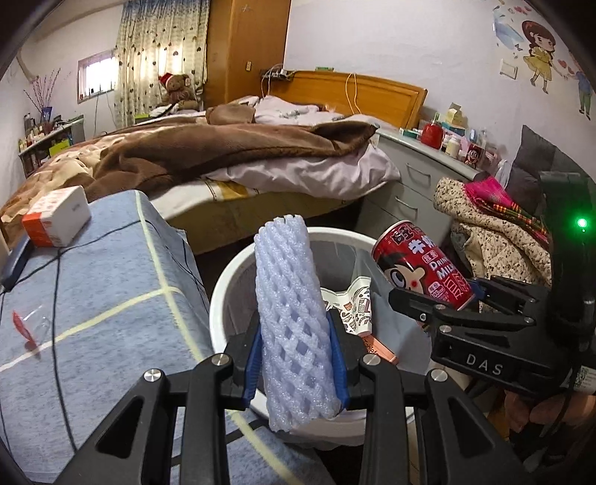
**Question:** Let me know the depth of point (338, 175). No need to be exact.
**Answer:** Looks like 71 cm.

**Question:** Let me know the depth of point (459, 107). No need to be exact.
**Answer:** Looks like 69 cm.

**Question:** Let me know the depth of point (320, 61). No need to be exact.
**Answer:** Looks like 126 cm.

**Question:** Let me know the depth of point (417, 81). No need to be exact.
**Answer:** Looks like 83 cm.

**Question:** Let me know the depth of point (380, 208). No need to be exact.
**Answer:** Looks like 86 cm.

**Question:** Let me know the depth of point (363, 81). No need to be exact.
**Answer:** Looks like 100 cm.

